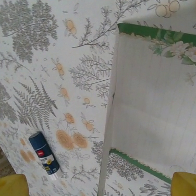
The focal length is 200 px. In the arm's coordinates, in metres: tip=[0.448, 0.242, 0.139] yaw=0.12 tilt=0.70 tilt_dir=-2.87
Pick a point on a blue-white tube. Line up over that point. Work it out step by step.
Blue-white tube: pixel (43, 155)
Going straight down, the gripper lands at: (189, 89)
Gap right in the picture ≈ -0.221 m
Gap up in the picture ≈ -0.196 m
Picture right, in the arm's axes = (cos(yaw), sin(yaw)) = (cos(0.12), sin(0.12)) = (0.993, 0.120)
Picture up, in the arm's axes = (-sin(yaw), cos(yaw)) = (-0.120, 0.993)
Move = gap right × picture right + gap up × picture up = -0.221 × (0.993, 0.120) + (-0.196) × (-0.120, 0.993) = (-0.196, -0.221) m
New position = tip + move = (0.448, 0.242) + (-0.196, -0.221) = (0.252, 0.021) m
Length of the move = √((-0.196)² + (-0.221)²) = 0.295 m
Lined up already (within 0.02 m)? 0.295 ≥ 0.02, so no
